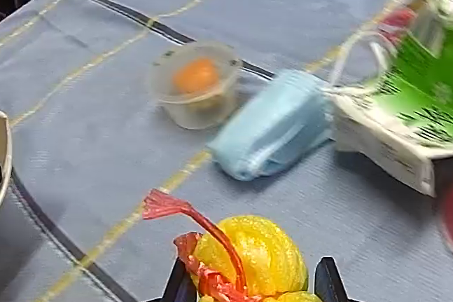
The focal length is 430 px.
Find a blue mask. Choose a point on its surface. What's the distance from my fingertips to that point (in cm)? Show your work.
Where the fingertips would meet: pixel (260, 280), depth ≈ 12.9 cm
Blue mask: pixel (287, 119), depth ≈ 20.2 cm
Forward = object depth − fingertip depth = 20.2 − 12.9 = 7.3 cm
Right of the fingertips ≈ 1.3 cm
Down from the fingertips ≈ -5.6 cm
Straight-line distance = √(forward² + right² + down²) = √(7.3² + 1.3² + (-5.6)²) = 9.3 cm
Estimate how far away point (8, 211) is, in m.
0.234
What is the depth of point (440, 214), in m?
0.185
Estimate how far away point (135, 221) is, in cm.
21.4
